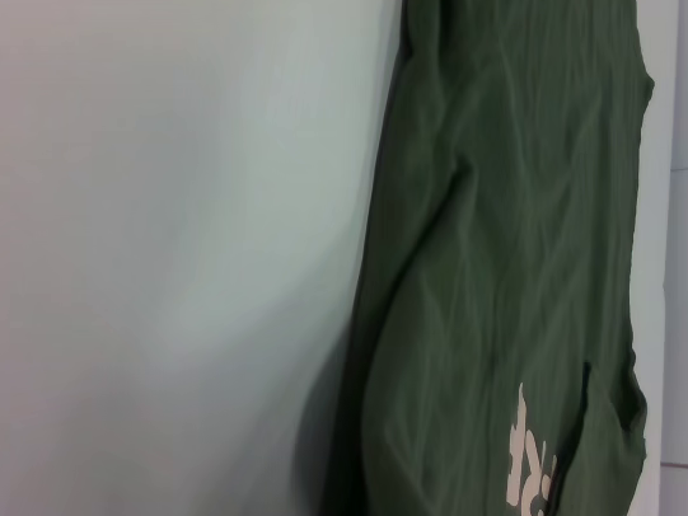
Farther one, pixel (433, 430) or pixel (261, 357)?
pixel (433, 430)
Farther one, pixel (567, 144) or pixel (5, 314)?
pixel (567, 144)
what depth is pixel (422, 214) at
0.250 m
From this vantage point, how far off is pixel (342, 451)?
0.219 m
